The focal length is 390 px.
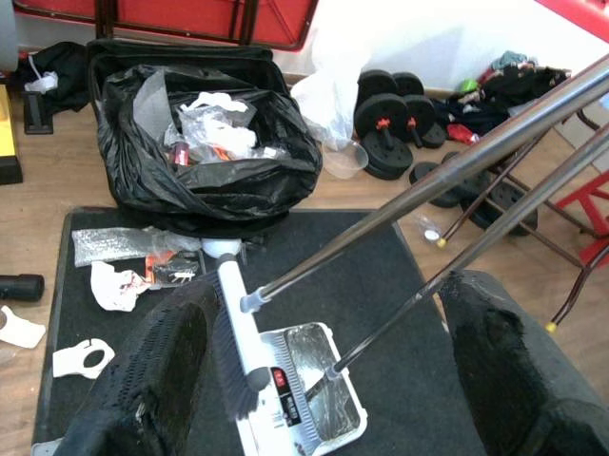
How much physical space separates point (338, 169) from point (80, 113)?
29.32 inches

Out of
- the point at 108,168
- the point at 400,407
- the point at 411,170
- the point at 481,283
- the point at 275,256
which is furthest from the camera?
the point at 411,170

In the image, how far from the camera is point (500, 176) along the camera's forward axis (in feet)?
3.897

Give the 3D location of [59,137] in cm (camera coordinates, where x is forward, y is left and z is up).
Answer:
(98.0, 63.9, 22.9)

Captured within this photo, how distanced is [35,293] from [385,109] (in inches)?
42.48

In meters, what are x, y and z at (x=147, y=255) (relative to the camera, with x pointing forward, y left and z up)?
(0.834, 0.350, -0.062)

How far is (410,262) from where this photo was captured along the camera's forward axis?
1.088 metres

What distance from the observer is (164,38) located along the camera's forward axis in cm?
107.1

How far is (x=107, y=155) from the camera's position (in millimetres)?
717

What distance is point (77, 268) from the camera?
780mm

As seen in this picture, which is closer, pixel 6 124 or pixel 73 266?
pixel 73 266

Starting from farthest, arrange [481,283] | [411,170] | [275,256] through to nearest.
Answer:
1. [411,170]
2. [275,256]
3. [481,283]

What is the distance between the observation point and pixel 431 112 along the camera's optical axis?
136.3 cm

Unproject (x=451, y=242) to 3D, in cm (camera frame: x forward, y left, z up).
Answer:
(120.6, -44.6, -5.0)

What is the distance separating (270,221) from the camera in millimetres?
923

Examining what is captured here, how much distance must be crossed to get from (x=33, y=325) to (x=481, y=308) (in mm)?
832

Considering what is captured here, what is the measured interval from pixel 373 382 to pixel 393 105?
2.854 ft

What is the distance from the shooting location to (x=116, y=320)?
0.743 m

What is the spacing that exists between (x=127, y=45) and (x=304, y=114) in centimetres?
56.4

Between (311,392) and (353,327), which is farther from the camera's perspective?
(353,327)

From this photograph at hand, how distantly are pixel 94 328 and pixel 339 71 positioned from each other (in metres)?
0.979

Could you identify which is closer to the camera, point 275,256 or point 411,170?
point 275,256

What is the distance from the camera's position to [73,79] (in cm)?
102.3
